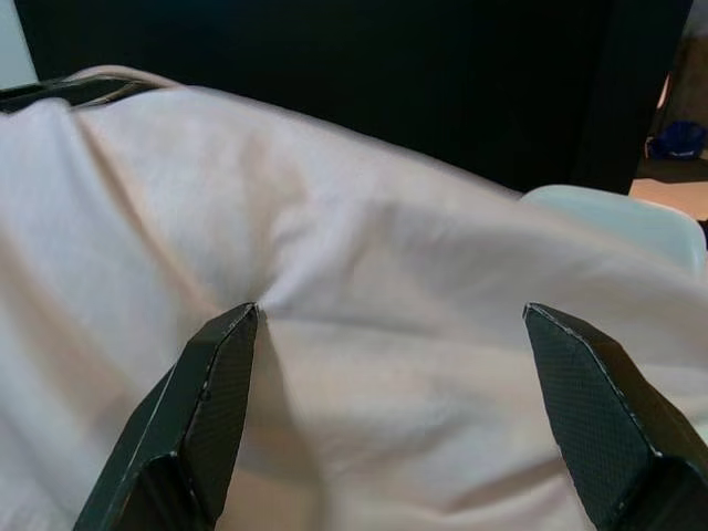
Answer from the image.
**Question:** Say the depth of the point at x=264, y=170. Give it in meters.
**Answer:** 0.123 m.

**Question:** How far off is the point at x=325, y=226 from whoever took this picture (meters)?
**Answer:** 0.120 m.

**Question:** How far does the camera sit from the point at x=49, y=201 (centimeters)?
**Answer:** 10.4 cm.

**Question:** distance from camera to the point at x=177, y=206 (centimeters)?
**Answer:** 11.0 cm.

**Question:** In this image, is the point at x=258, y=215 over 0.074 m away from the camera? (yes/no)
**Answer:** Yes.

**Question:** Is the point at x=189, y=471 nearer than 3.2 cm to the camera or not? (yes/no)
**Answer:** No.

